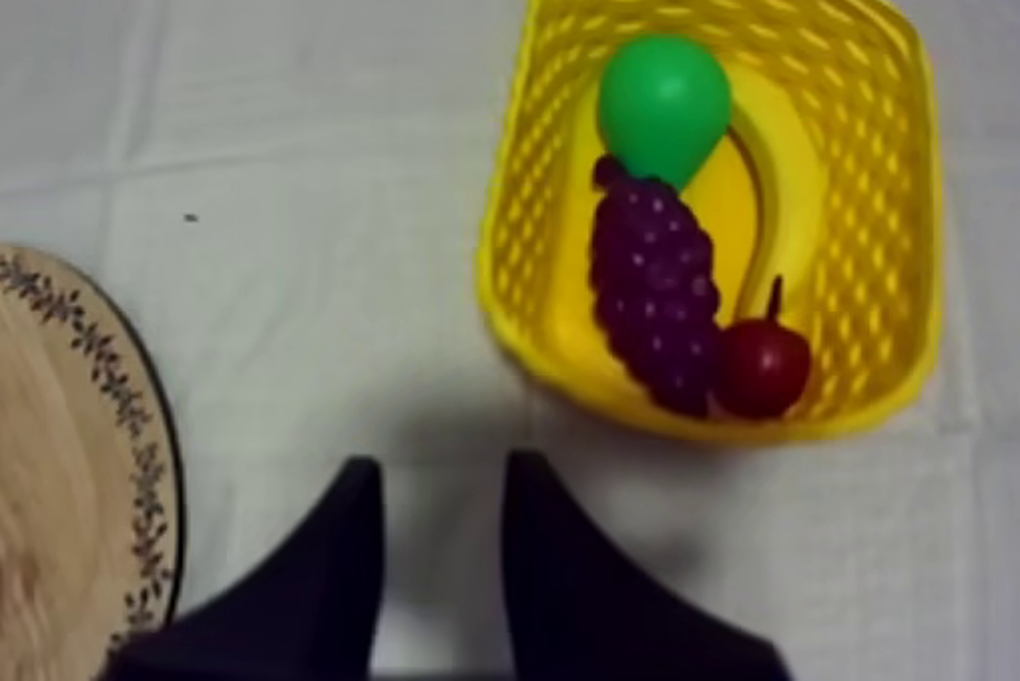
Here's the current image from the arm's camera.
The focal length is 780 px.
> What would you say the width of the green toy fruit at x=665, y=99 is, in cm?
Around 6.1 cm
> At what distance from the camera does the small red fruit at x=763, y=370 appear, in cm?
Around 30.2 cm
